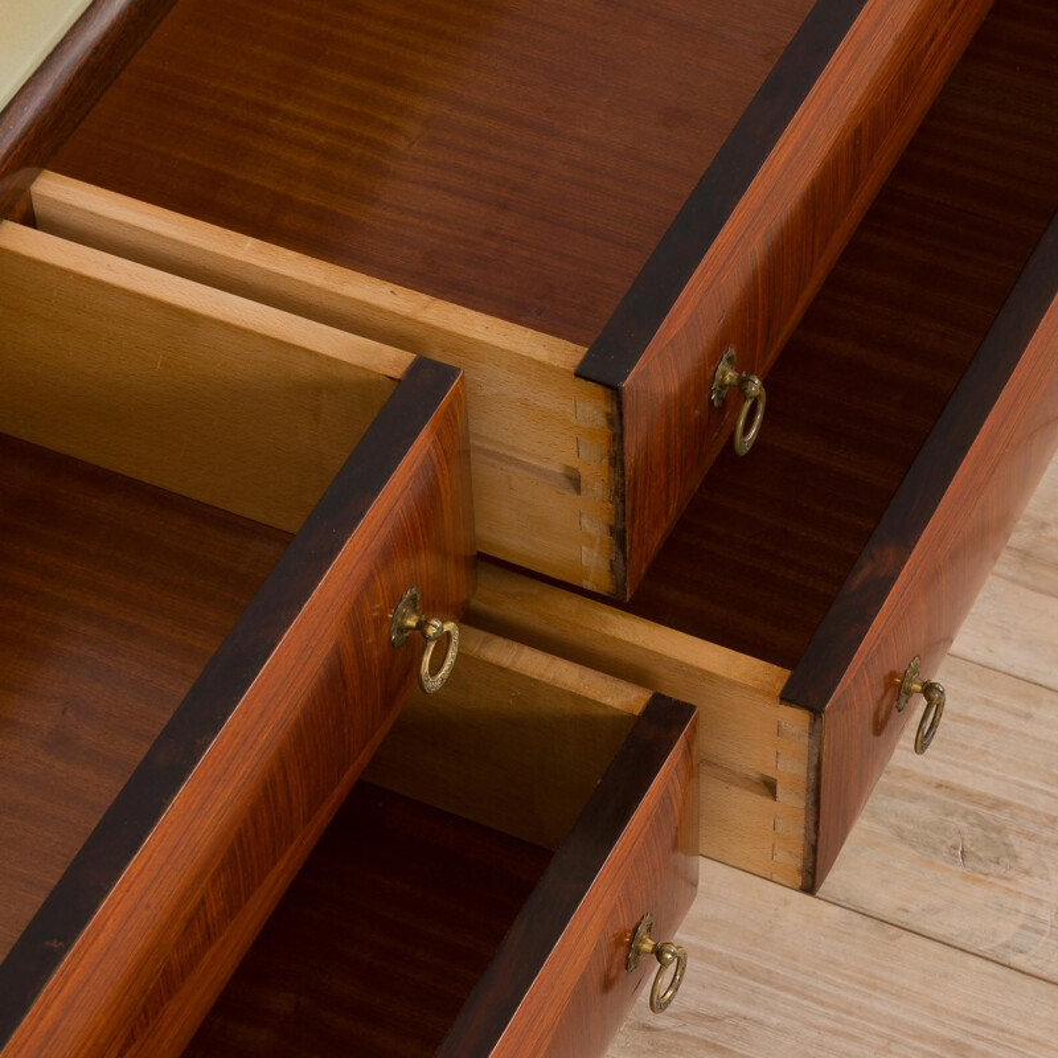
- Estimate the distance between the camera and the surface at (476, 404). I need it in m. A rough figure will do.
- ~1.2 m
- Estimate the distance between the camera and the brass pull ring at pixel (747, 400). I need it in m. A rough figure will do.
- ~1.3 m
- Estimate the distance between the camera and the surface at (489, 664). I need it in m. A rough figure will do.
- ~1.3 m
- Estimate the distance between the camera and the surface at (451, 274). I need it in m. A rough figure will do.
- ~1.3 m
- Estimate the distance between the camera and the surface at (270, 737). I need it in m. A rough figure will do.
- ~1.1 m
